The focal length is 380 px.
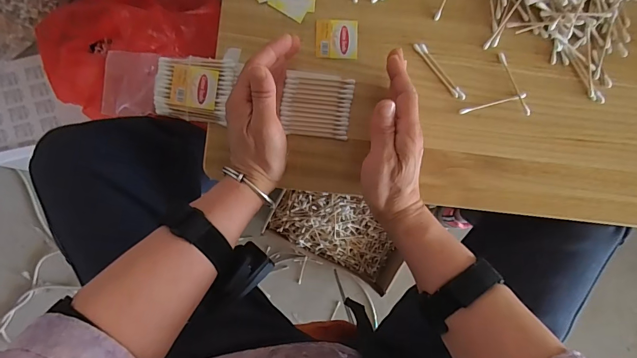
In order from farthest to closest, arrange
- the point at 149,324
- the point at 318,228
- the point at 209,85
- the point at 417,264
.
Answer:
the point at 318,228
the point at 209,85
the point at 417,264
the point at 149,324

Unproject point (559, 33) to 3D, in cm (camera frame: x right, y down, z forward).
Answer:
(25.0, -15.1, 39.3)

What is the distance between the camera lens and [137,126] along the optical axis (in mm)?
505

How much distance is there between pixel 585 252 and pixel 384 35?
1.085 ft

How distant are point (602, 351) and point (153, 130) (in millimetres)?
1148

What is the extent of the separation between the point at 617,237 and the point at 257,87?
429mm

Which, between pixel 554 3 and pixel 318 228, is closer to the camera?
pixel 554 3

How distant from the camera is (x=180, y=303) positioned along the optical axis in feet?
0.936

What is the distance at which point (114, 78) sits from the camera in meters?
0.385

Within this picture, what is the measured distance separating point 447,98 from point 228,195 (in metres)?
0.250

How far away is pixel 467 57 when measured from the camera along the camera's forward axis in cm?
40.3

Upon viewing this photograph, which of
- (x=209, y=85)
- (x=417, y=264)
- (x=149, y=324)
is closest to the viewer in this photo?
(x=149, y=324)

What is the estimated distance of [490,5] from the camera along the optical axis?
1.307 ft

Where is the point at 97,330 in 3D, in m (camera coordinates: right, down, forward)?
(-0.139, 0.096, 0.238)

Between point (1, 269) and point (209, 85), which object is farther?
point (1, 269)

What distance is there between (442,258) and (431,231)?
25 mm

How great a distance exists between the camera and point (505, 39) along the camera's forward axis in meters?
0.403

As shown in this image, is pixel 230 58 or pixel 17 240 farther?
pixel 17 240

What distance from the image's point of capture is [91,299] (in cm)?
25.1

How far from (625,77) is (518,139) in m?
0.132

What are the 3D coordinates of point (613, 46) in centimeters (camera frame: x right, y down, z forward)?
(31.5, -14.2, 40.4)

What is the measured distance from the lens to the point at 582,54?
40.6 cm

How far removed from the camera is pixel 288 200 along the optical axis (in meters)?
0.862
